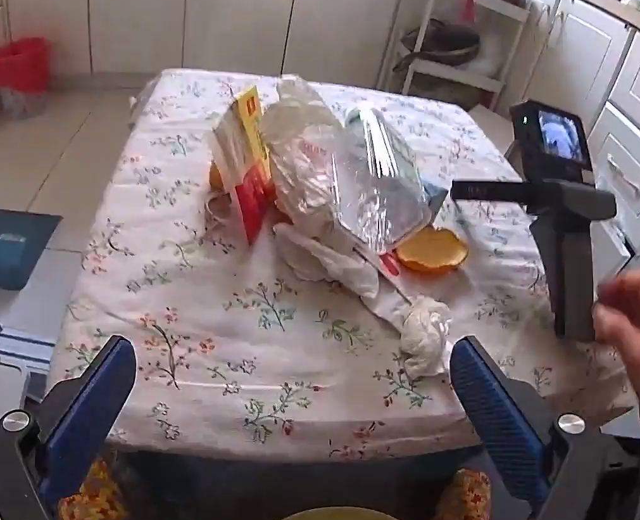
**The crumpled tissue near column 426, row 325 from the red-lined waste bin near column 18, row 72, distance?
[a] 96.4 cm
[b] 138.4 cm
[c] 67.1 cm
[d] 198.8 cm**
b

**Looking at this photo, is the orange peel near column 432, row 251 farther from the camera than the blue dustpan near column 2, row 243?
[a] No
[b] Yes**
a

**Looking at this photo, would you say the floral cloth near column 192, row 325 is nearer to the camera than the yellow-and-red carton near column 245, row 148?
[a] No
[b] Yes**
b

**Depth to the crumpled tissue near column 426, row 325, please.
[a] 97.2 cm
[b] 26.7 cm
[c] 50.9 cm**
b

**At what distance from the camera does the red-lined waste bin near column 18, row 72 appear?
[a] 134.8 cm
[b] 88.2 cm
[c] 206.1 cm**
b

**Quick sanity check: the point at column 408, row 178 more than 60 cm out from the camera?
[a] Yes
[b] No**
b

